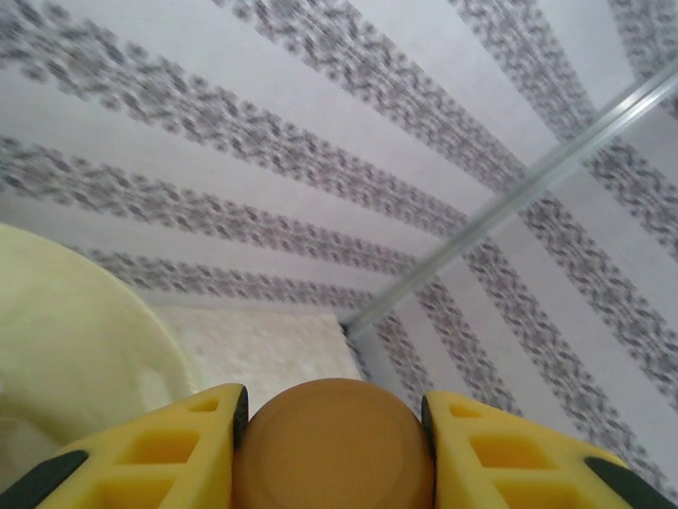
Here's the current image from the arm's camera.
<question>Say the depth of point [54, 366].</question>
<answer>31.8 centimetres</answer>
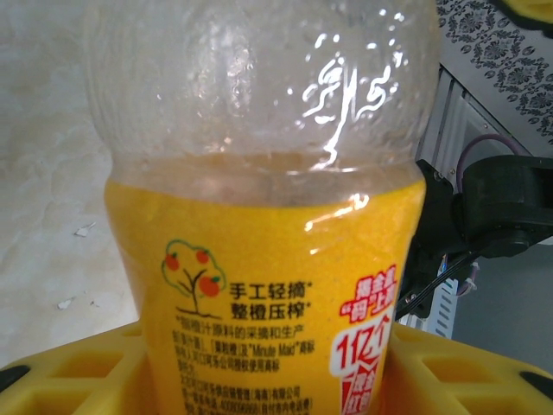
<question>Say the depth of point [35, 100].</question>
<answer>25.7 centimetres</answer>
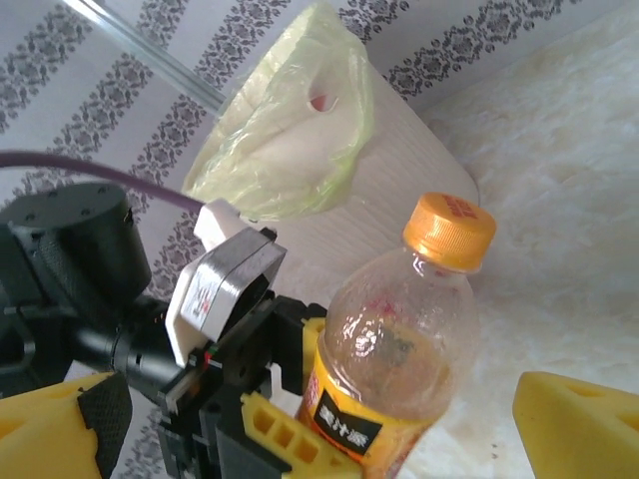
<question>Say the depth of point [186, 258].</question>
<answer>84.4 centimetres</answer>
